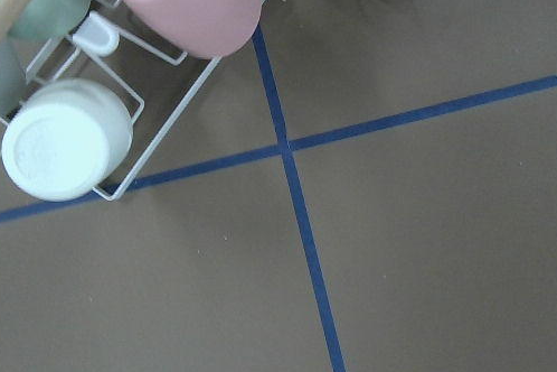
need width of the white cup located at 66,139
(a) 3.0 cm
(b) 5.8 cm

b

